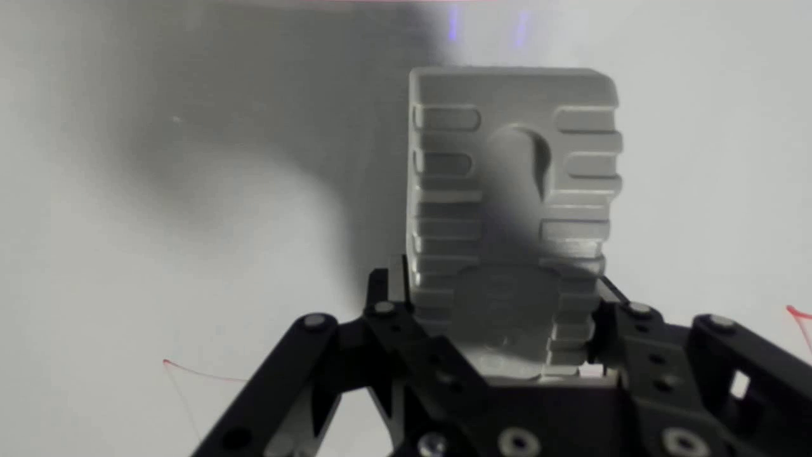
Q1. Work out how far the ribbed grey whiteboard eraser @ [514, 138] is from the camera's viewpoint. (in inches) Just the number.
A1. 4.6

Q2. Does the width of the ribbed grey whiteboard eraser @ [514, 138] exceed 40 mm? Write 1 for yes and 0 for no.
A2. 1

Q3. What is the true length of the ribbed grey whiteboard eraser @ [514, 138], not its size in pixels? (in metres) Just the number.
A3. 0.089

